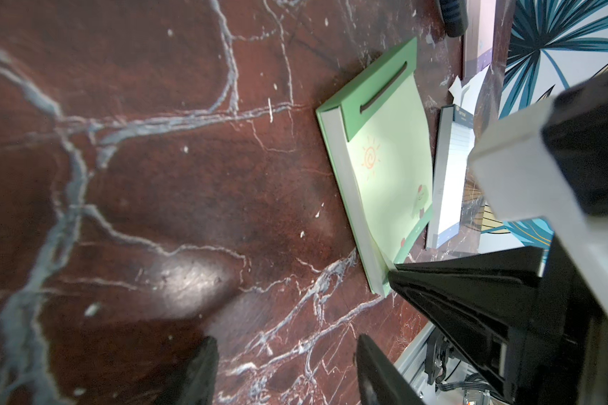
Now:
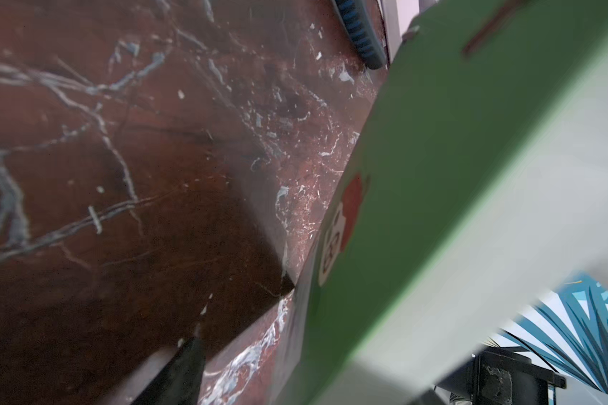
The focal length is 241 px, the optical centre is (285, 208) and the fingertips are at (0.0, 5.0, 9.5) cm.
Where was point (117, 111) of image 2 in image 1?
[291, 24]
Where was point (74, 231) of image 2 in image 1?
[259, 115]
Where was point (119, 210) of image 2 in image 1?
[283, 108]
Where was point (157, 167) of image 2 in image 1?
[306, 80]
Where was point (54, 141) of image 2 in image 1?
[257, 38]
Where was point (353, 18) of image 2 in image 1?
out of view
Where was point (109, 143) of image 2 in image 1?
[284, 50]
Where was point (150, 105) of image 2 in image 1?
[308, 26]
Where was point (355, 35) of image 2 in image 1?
out of view
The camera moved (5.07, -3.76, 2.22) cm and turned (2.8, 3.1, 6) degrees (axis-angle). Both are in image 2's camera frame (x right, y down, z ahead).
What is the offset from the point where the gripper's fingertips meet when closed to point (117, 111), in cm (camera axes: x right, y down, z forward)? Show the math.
In image 1: (291, 24)
Lens distortion: small
With the camera's turn undone = (291, 24) rotated by (-2.8, -3.1, -6) degrees = (260, 43)
Disparity in x = 260 - 117 = 143 px
Pixels from centre = 260 - 285 = -25 px
Depth = (focal length × move right - pixels from centre × move ahead) / disparity = (241 × 5.07 - (-25) × 2.22) / 143 = (1221.87 - (-55.5)) / 143 = 1277.37 / 143 = 8.9 cm
Right of the camera ≈ -6.2 cm
Down from the camera ≈ -3.4 cm
Offset = (right, down, depth) - fingertips = (-6.2, -3.4, 8.9) - (0.0, 5.0, 9.5) = (-6.2, -8.4, -0.6) cm
Between the fingers? no
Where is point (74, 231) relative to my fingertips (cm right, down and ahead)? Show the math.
In image 1: (259, 115)
Lens distortion: small
With the camera's turn undone = (259, 115) rotated by (-2.8, -3.1, -6) degrees = (237, 131)
Disparity in x = 237 - 74 = 163 px
Pixels from centre = 237 - 285 = -48 px
Depth = (focal length × move right - pixels from centre × move ahead) / disparity = (241 × 5.07 - (-48) × 2.22) / 163 = (1221.87 - (-106.56)) / 163 = 1328.43 / 163 = 8.1 cm
Right of the camera = (x - centre x) × depth / focal length = (74 - 285) × 8.1 / 241 = -7.1 cm
Down from the camera = (y - centre y) × depth / focal length = (231 - 208) × 8.1 / 241 = 0.8 cm
Offset = (right, down, depth) - fingertips = (-7.1, 0.8, 8.1) - (0.0, 5.0, 9.5) = (-7.1, -4.2, -1.4) cm
Between the fingers? no
